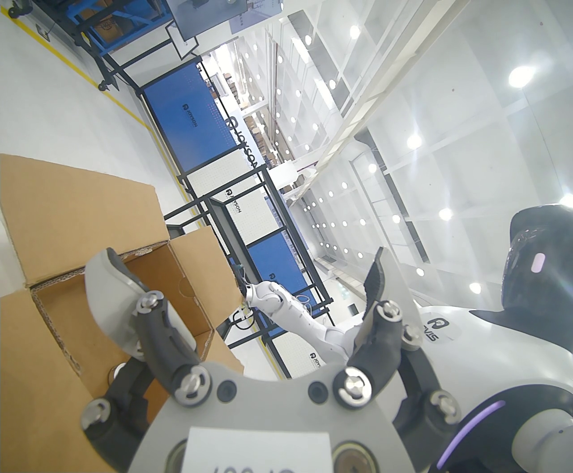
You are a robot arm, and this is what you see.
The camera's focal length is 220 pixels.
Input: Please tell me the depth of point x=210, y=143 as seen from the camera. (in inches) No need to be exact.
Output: About 124 inches.
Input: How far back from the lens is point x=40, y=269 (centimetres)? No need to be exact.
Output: About 18 centimetres.
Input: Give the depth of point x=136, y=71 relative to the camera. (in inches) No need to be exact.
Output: About 107 inches.
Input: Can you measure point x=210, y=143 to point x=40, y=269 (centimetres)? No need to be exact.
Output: About 339 centimetres.
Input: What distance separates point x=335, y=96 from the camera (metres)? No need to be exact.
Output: About 5.73 metres.
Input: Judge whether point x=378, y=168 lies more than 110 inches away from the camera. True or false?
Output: True.
